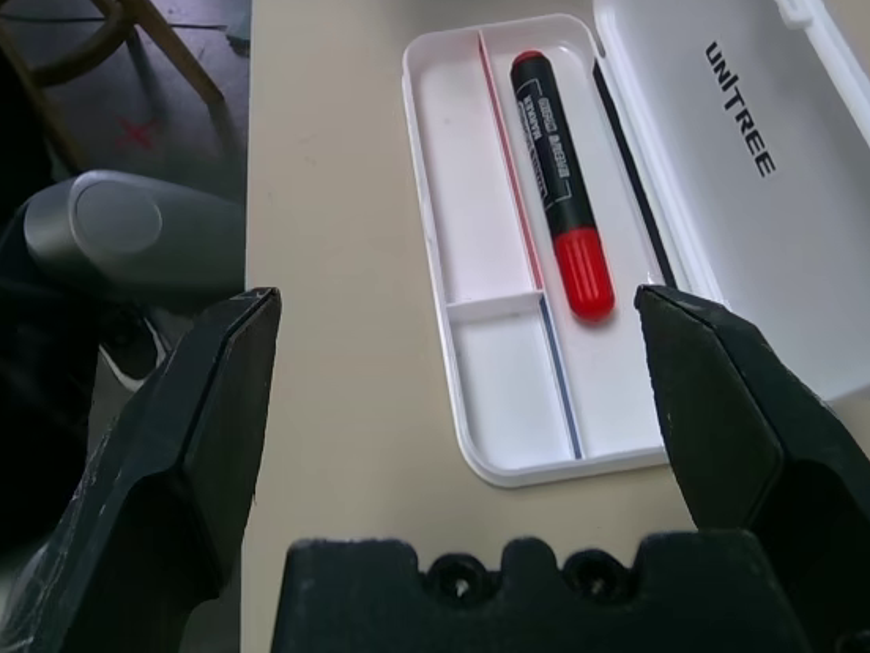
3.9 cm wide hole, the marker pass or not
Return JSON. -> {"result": true}
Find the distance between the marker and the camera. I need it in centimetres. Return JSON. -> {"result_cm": 24.8}
